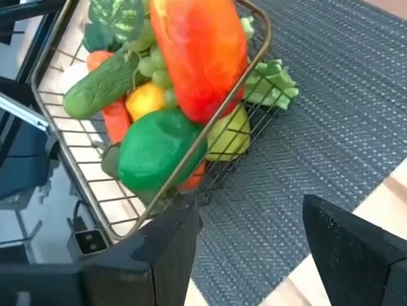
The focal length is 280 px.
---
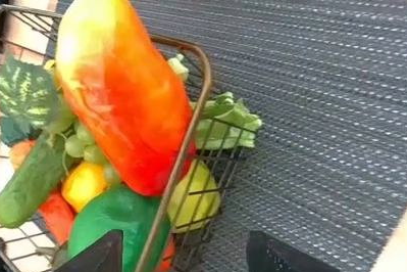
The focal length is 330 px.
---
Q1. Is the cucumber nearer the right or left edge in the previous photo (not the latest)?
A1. Left.

